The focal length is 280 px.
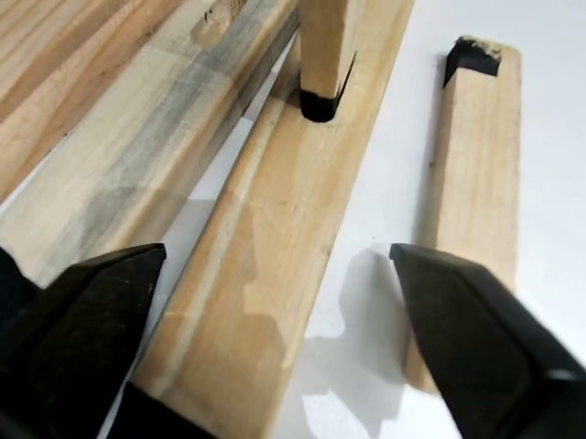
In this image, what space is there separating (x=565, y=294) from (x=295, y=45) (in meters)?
0.15

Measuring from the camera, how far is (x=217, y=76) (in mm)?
126

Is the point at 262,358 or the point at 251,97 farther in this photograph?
the point at 251,97

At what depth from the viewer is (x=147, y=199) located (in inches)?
4.16

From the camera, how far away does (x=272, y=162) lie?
0.10 m

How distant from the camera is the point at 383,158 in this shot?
0.434ft

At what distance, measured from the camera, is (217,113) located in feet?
0.40

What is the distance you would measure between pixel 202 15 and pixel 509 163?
0.528 feet

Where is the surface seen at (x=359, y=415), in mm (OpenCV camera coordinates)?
(24, 63, 96)

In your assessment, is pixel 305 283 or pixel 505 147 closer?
pixel 305 283

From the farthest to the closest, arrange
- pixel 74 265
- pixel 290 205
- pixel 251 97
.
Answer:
pixel 251 97 → pixel 290 205 → pixel 74 265

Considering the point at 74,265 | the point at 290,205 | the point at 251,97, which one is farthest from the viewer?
the point at 251,97

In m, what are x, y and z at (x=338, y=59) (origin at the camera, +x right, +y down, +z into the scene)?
(0.014, -0.051, 0.081)

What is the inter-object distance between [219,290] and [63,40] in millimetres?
144

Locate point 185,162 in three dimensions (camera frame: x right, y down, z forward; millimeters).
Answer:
(-43, -30, 116)

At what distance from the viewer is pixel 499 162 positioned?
0.389ft

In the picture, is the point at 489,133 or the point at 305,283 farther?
the point at 489,133

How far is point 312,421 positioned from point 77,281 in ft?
0.28

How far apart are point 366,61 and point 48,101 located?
0.480 feet

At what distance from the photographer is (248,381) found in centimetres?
7.9

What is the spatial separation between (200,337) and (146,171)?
6.8 cm

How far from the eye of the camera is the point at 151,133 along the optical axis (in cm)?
11.5

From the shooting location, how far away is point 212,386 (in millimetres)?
76
